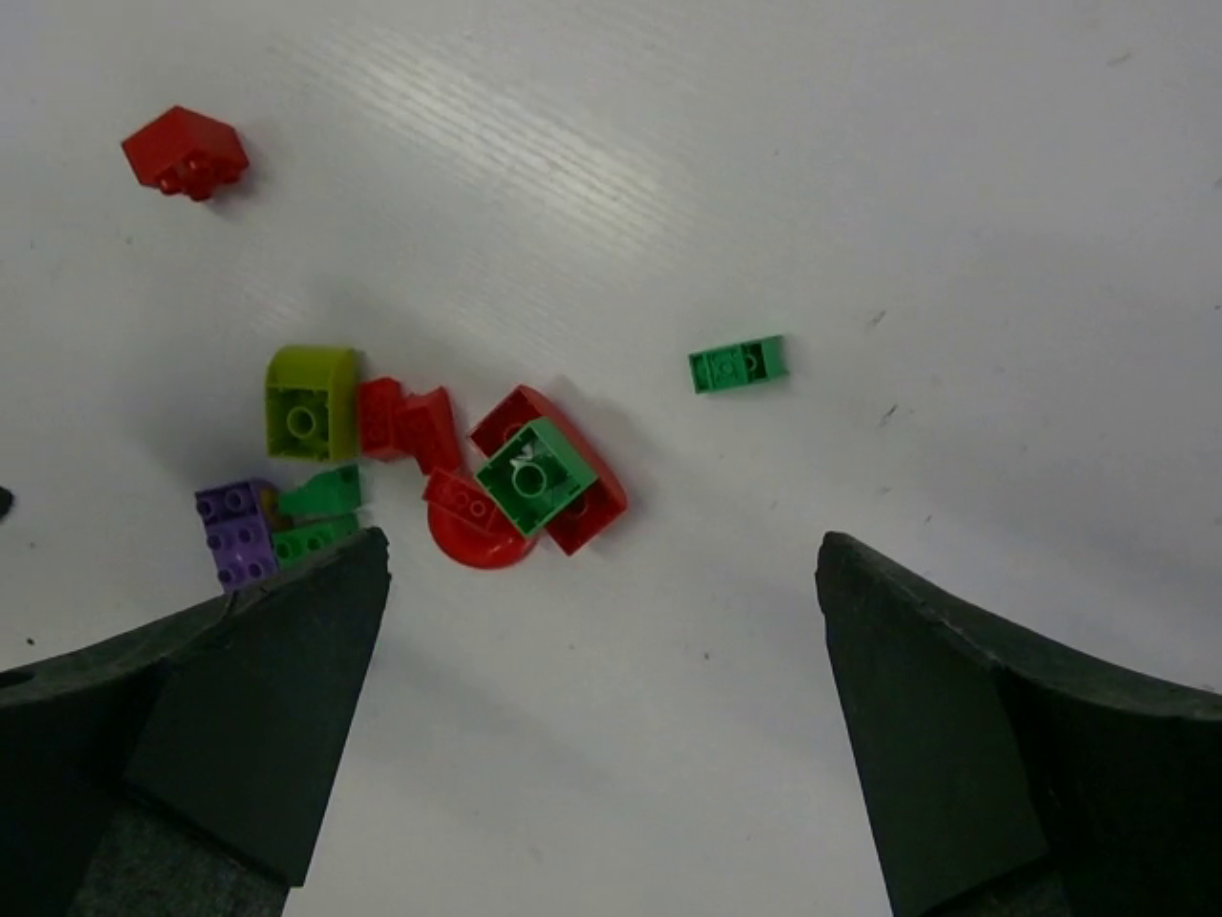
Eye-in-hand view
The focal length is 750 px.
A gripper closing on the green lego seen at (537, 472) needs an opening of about 0.034 m.
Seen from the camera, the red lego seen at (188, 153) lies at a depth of 0.295 m.
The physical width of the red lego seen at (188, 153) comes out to 0.043 m.
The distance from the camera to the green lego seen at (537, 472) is 0.286 m.
